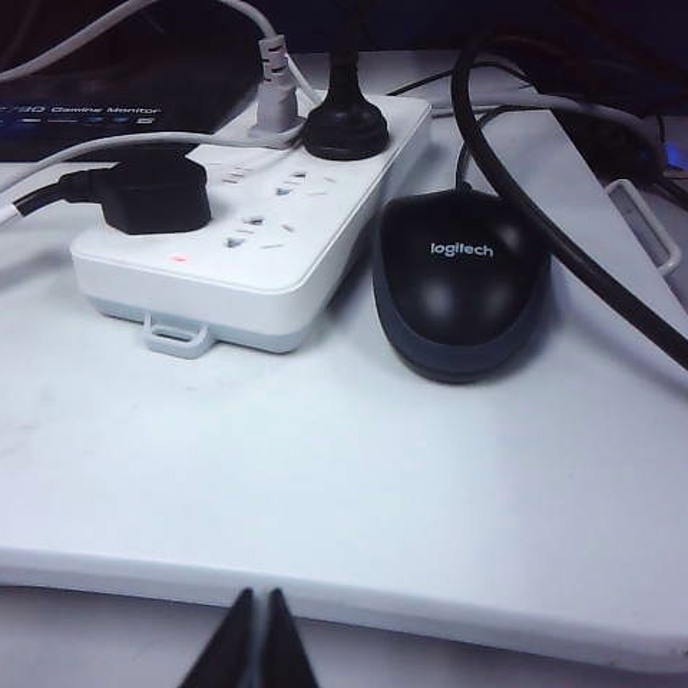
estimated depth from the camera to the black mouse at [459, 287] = 19.9 centimetres
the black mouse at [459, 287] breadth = 5.5 centimetres
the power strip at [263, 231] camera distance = 23.1 centimetres
